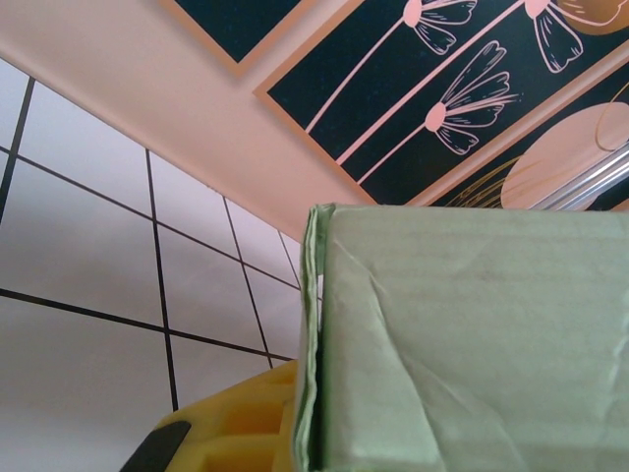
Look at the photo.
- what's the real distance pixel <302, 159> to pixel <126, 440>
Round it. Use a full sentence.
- The Euclidean distance from pixel <302, 159> to pixel <126, 440> measures 37 cm.
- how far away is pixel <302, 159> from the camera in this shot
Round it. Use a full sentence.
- Pixel <302, 159> lies at roughly 49 cm from the camera.
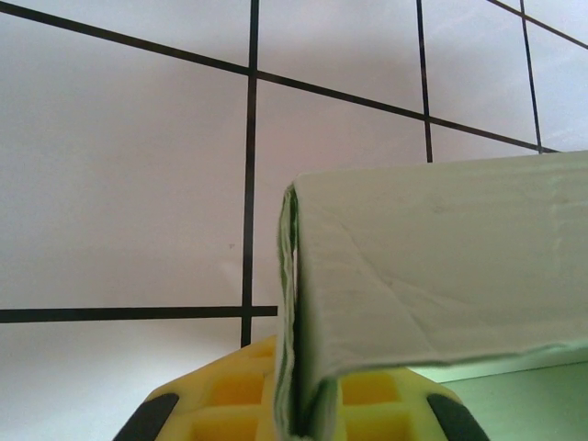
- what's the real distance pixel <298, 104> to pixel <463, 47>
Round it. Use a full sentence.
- The Euclidean distance from pixel <298, 104> to pixel <463, 47> measures 13 cm.
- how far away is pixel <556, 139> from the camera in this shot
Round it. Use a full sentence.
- Pixel <556, 139> lies at roughly 25 cm from the camera.
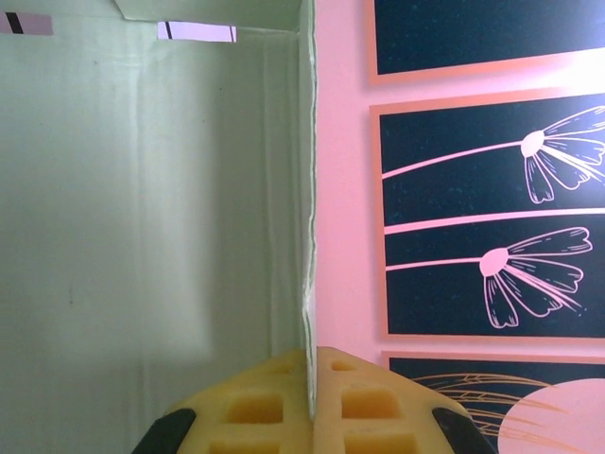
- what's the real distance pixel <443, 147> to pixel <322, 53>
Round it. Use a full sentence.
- The Euclidean distance from pixel <443, 147> to pixel <322, 53> measures 17 cm.
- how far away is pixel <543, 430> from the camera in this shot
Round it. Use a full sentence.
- Pixel <543, 430> lies at roughly 56 cm from the camera.
